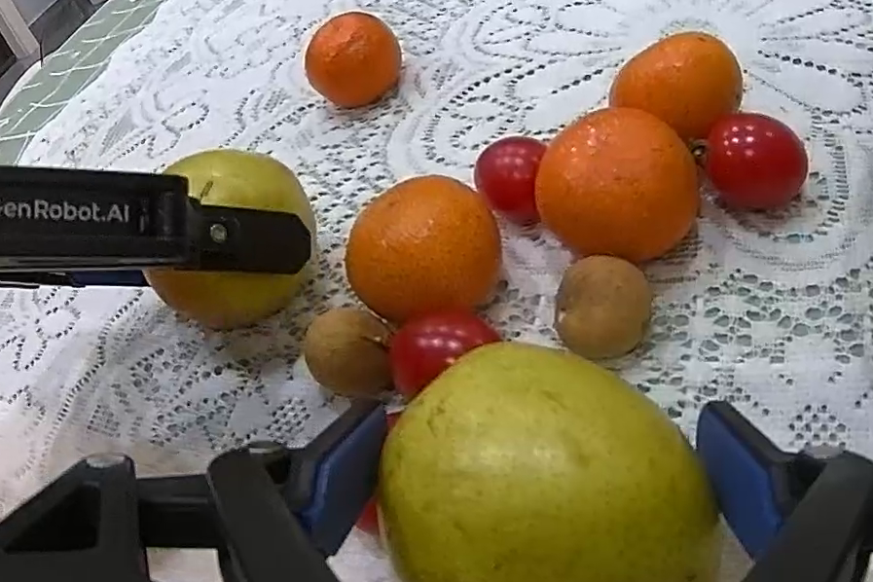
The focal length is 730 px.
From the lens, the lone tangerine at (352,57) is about 30.4 cm away.
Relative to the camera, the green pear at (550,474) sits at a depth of 10.6 cm.
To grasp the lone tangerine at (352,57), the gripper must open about 4.4 cm.
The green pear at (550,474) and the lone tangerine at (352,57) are 24.3 cm apart.
